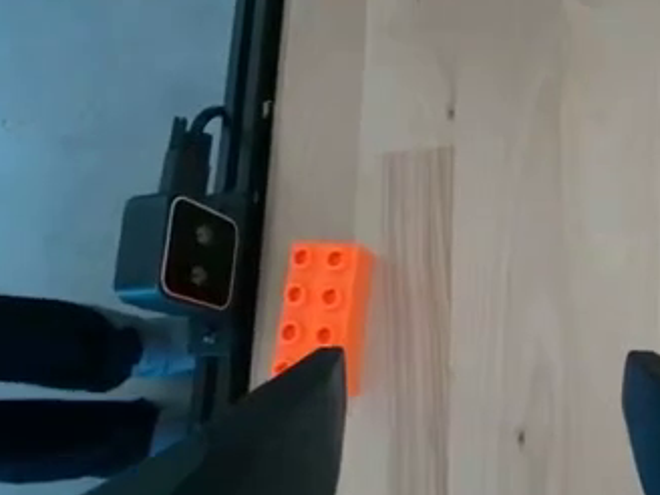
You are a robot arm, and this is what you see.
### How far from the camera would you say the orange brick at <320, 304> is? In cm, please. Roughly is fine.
28 centimeters

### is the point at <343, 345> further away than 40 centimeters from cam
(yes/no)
no

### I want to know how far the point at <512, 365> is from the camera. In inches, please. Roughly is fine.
10 inches

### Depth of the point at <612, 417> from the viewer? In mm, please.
233 millimeters

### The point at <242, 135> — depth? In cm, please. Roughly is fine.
34 centimeters

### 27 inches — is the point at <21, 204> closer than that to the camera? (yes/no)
no

